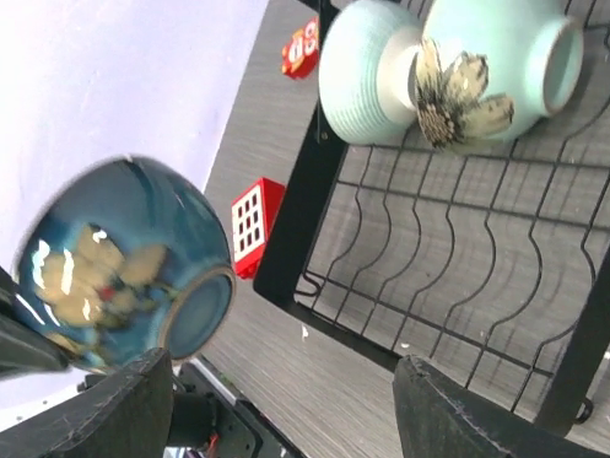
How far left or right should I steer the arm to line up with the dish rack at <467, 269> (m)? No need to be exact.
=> 0.13 m right
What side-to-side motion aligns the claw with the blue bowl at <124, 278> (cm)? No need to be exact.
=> 7 cm left
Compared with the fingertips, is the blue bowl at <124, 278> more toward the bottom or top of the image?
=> top
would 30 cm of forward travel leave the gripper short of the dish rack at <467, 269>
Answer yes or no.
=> no
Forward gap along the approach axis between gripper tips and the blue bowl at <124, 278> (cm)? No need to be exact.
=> 8 cm
